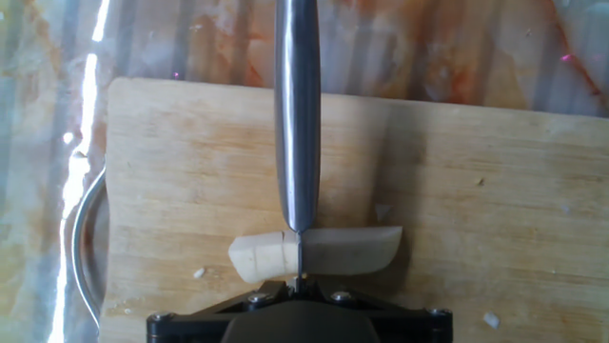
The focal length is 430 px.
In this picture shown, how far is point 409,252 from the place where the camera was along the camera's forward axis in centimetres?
27.3

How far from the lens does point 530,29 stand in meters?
0.27

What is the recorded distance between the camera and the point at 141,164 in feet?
0.92

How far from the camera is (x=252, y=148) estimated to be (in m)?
0.28

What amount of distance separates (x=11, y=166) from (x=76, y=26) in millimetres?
109

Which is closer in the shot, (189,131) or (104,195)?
(189,131)

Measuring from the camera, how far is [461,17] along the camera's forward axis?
27.6cm

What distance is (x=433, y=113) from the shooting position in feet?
0.87

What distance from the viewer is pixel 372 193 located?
0.893 feet

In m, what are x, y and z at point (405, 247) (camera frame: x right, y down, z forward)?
(0.063, 0.051, 0.273)

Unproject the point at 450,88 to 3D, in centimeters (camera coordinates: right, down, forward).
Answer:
(9.3, -5.2, 28.0)

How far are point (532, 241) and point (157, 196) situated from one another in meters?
0.24

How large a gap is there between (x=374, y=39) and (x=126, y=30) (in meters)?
0.17

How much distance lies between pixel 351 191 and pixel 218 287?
109mm

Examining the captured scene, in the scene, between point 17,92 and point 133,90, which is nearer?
point 133,90

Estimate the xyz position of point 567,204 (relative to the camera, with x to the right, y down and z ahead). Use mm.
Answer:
(159, 22, 264)

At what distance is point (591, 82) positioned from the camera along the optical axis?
0.898 feet

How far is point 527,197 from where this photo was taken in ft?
0.87

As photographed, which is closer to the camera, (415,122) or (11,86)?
(415,122)

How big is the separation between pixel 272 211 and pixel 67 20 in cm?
19.1
